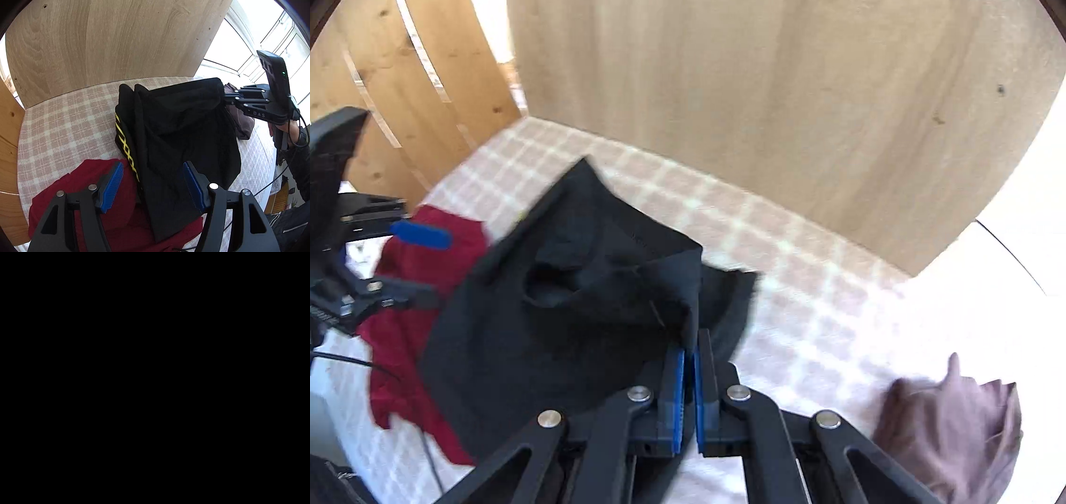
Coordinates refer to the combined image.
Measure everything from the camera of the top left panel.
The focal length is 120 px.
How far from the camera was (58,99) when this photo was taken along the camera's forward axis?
0.193 metres

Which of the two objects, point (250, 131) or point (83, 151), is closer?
point (83, 151)

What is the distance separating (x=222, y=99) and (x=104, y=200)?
0.854 feet

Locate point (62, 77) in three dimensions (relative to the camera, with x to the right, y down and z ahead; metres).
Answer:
(-0.182, -0.109, 0.172)

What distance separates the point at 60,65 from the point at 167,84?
11.00 inches

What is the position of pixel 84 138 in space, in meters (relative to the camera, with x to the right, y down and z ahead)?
(-0.121, 0.012, 0.186)

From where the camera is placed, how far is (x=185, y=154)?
230 millimetres

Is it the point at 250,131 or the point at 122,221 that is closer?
the point at 122,221

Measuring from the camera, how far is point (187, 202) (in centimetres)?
17.3

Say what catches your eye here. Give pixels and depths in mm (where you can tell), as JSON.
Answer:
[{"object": "red garment", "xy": [87, 178]}, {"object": "wooden panel", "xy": [108, 44], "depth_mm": 176}, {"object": "bright window", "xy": [271, 35]}, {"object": "checked pink cloth", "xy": [64, 126], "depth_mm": 179}]

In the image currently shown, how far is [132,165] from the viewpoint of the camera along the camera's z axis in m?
0.151

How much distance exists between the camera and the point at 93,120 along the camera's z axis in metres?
0.205

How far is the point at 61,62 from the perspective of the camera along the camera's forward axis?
14.5cm

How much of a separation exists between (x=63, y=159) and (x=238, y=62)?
4.040 feet

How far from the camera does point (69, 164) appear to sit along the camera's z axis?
157 mm

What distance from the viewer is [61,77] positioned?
16.8 cm

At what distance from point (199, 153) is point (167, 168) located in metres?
0.091

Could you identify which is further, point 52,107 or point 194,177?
point 52,107
